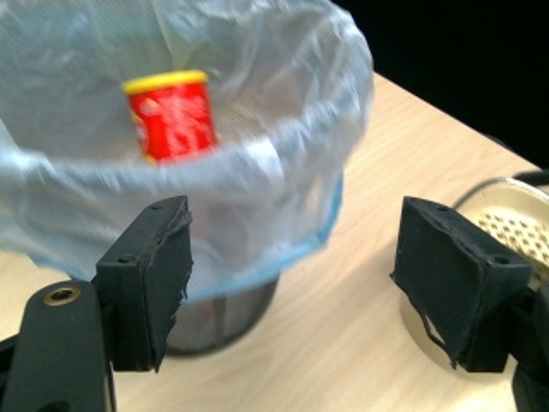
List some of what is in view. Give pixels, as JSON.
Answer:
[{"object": "bag", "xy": [72, 155]}]

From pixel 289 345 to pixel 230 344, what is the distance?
2.28 inches

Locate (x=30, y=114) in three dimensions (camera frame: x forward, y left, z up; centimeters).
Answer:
(25.4, 17.1, 6.4)

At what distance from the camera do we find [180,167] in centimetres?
14.9

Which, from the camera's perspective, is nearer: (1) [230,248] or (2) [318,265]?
(1) [230,248]

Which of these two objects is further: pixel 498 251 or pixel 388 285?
pixel 388 285

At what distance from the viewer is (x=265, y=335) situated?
0.375m

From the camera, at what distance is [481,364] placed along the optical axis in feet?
0.251

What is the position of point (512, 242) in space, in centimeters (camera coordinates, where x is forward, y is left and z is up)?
(34.5, -21.7, -3.4)

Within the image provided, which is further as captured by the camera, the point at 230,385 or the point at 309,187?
the point at 230,385

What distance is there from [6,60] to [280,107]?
186 millimetres

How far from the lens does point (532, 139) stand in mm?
1152

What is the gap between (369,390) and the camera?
352mm

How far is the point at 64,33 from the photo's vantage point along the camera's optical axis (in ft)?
0.852

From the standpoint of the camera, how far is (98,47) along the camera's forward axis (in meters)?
0.282

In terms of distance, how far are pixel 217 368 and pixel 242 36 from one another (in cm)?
29.3

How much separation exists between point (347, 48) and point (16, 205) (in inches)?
7.34

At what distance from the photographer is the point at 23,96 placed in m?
0.245
